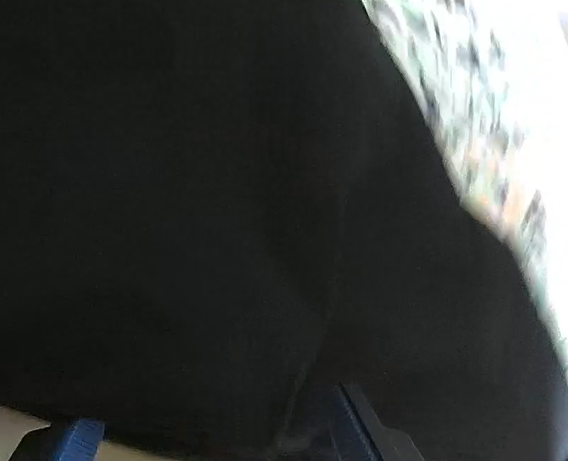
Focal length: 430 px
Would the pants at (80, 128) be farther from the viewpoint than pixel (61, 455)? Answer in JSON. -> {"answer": true}
